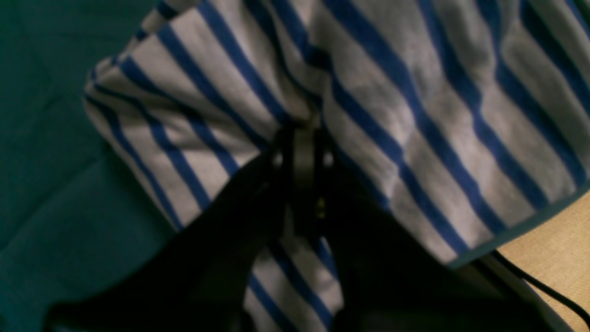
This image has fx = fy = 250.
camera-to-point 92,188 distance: 15.4 cm.
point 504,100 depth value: 11.5 cm.
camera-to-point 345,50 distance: 9.9 cm.
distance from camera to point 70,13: 13.4 cm.
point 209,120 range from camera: 11.8 cm.
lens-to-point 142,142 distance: 11.7 cm.
